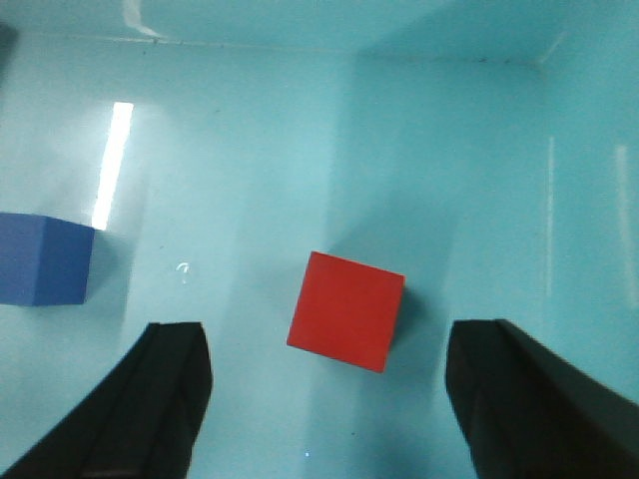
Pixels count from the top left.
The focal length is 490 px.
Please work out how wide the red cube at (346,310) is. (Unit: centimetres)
I'd estimate 3.5 centimetres.
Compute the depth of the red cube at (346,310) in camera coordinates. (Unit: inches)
It's about 7.0 inches away.
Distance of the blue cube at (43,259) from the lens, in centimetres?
That's 19.2 centimetres.
